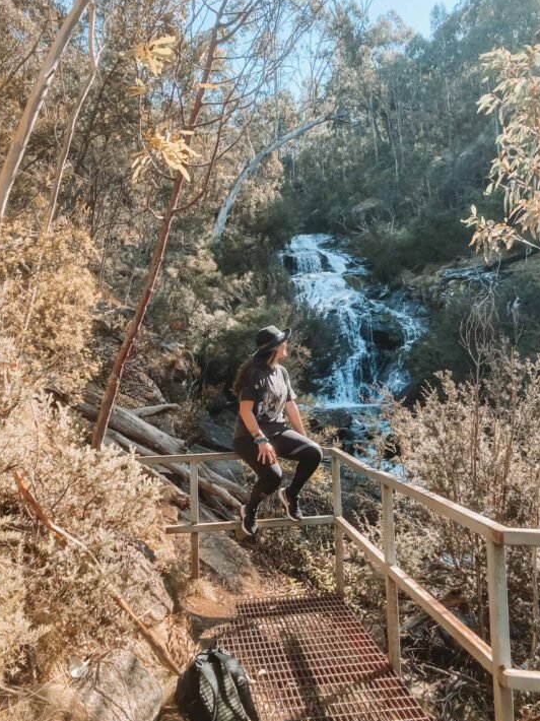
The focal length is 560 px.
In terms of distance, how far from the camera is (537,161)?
18.4 ft

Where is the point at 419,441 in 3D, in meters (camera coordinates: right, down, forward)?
(1.60, 0.86, 5.99)

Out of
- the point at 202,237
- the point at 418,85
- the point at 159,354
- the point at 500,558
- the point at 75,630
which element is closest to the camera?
the point at 500,558

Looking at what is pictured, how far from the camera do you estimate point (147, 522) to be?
11.3 ft

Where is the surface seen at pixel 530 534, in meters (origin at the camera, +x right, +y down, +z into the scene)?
(1.01, 0.67, 2.16)

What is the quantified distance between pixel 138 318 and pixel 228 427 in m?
7.69

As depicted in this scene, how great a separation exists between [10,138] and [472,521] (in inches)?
487

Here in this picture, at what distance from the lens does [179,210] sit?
17.4 feet

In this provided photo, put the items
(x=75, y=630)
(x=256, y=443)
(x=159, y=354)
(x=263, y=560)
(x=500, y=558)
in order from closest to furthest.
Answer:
(x=500, y=558) < (x=75, y=630) < (x=256, y=443) < (x=263, y=560) < (x=159, y=354)

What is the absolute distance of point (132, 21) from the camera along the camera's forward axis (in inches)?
359

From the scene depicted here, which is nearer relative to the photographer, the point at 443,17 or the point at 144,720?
the point at 144,720

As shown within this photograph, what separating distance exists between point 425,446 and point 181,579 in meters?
2.64

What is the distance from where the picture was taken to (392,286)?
24739 millimetres

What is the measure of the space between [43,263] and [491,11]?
1823 inches

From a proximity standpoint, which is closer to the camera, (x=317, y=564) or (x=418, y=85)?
(x=317, y=564)

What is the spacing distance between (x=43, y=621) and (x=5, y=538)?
42cm

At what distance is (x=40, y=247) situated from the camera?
17.1 feet

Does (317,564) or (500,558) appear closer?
(500,558)

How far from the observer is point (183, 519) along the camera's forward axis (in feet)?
20.3

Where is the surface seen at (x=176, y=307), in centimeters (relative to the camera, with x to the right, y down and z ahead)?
(-251, -142, 1510)

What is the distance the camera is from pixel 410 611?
524cm

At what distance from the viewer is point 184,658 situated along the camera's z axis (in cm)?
354

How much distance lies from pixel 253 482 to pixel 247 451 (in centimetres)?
359
